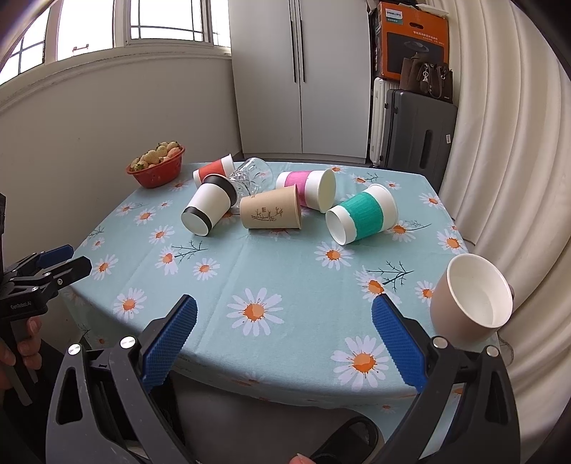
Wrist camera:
In camera coordinates, the spot at pixel <337, 325> has a depth of 0.222 m.
Seen from the camera, the spot at pixel <184, 395> lies at a depth of 0.474 m.
The depth at the spot at pixel <241, 215> is 0.330 m.
Depth-wise, of the spot at pixel <292, 50> and the spot at pixel <272, 361>, the nearer is the spot at pixel <272, 361>.
